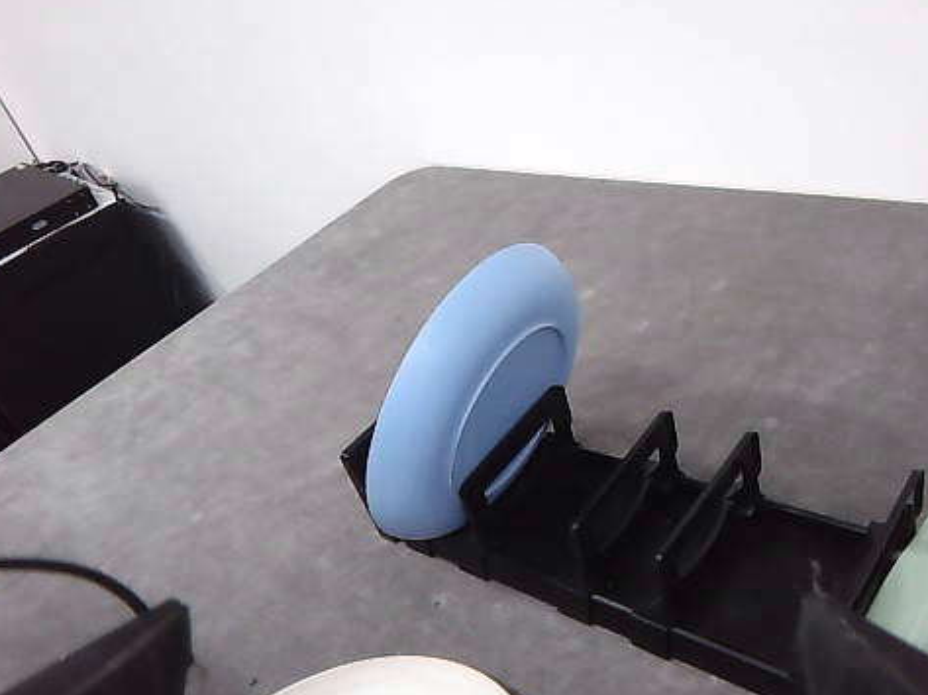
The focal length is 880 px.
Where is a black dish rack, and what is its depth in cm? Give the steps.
Position in the image: (699, 568)
Edge pixels: (502, 440), (872, 598)
Size in pixels = sqrt((872 - 502)^2 + (598 - 440)^2) = 402 px
True size ≈ 22.6 cm
Depth = focal length * true size / size in pixels = 880 * 22.6 / 402 = 49.5 cm
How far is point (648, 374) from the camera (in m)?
0.68
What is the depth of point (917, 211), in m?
0.74
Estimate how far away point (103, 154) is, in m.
1.77
